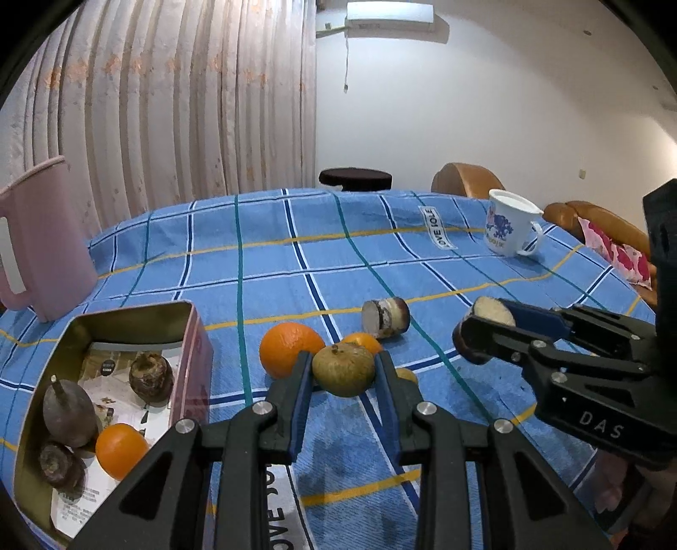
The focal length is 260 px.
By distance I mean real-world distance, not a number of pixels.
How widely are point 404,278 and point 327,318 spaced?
11.7 cm

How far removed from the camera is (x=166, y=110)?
0.752 m

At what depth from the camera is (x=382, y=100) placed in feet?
6.492

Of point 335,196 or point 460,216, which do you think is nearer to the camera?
point 335,196

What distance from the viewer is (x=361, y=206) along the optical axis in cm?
39.0

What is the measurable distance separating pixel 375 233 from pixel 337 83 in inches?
97.89

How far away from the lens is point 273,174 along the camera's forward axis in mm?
1854

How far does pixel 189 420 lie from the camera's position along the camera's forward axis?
0.066 metres

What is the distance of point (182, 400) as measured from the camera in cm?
11.6

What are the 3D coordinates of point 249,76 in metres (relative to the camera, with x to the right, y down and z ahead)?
(-0.582, -1.374, 1.158)

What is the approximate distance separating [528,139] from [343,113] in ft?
6.221

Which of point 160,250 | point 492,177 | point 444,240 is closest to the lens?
point 160,250

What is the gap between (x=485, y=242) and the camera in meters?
0.412

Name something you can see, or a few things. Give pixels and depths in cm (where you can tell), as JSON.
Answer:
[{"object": "cushioned sofa", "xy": [604, 224]}, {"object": "checked cloth-covered desk", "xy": [295, 253], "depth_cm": 34.0}, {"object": "wall air conditioner", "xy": [389, 15]}]

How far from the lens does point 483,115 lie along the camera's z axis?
1.766 m

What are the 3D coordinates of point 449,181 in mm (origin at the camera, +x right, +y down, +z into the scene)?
(694, -695, 1441)

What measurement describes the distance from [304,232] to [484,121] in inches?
99.83

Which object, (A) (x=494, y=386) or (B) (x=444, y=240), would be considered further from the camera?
(B) (x=444, y=240)
